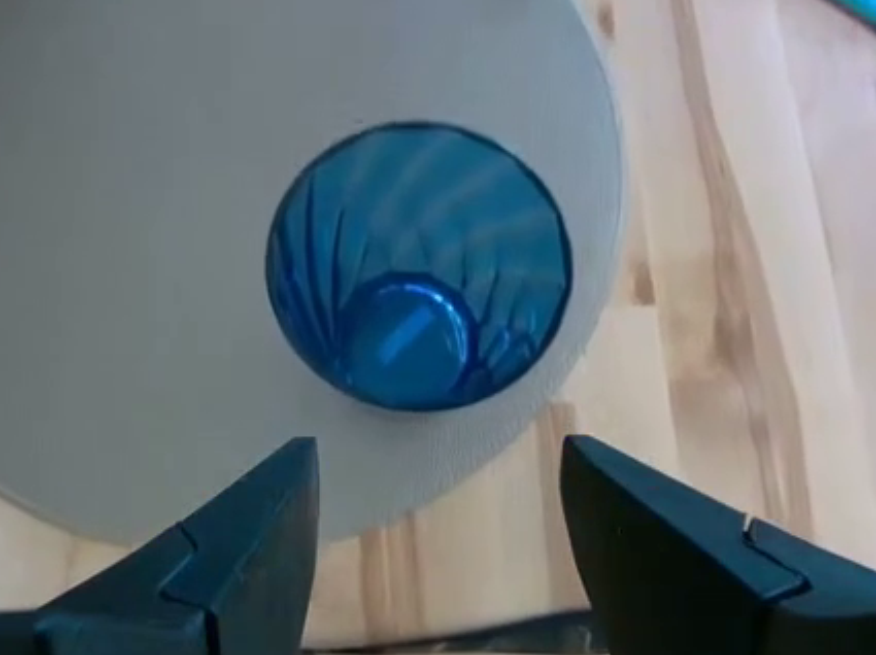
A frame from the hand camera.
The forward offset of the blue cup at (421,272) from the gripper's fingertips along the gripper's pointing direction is 20.0 centimetres.
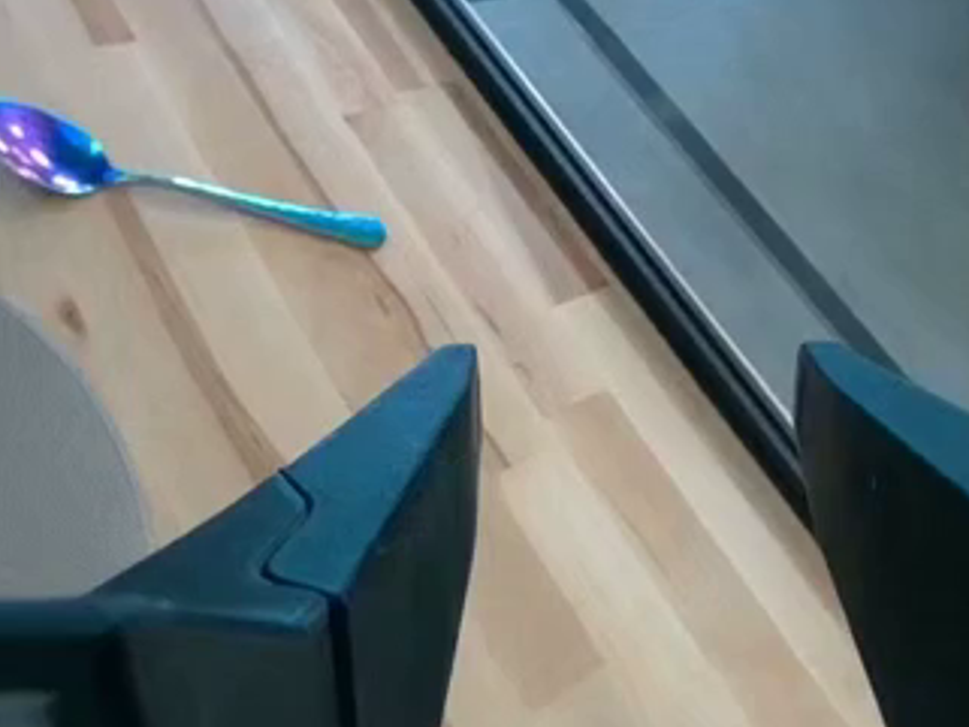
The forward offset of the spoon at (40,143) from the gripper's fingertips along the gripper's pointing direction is 35.1 centimetres.
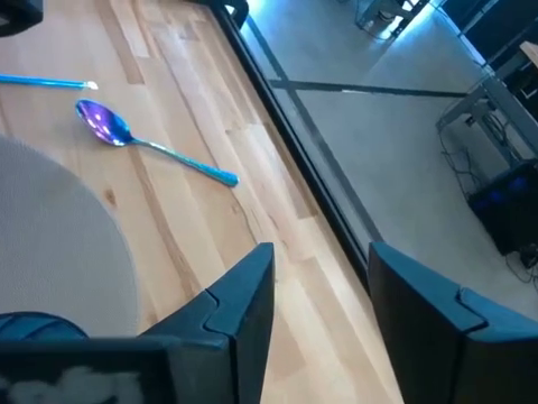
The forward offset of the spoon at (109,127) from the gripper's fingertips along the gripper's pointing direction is 31.9 centimetres.
